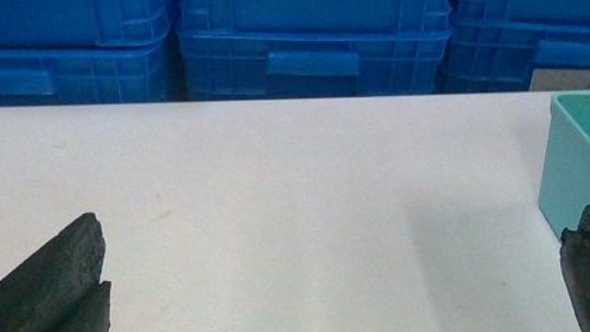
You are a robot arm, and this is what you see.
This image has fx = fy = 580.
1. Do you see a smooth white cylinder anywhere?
No
2. Relative to the hand, does the blue box at (x=589, y=163) fall on the left or right?
Should be right.
